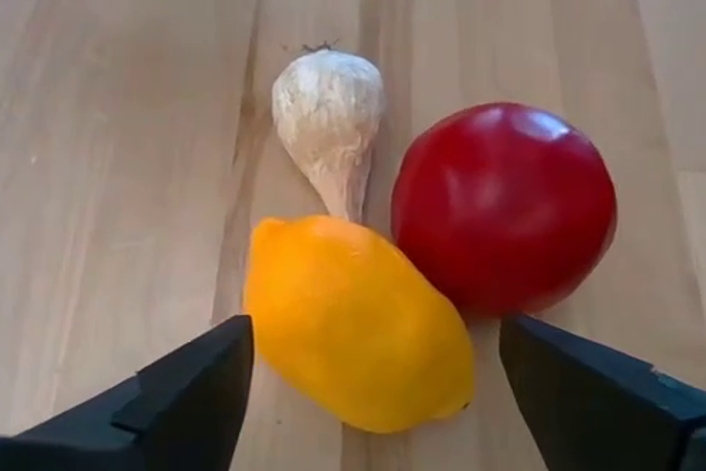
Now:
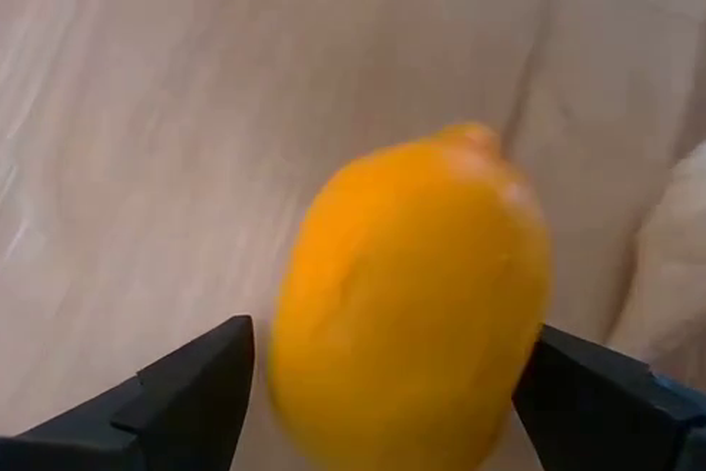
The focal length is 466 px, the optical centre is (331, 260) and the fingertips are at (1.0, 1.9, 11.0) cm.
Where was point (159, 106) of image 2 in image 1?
[10, 89]
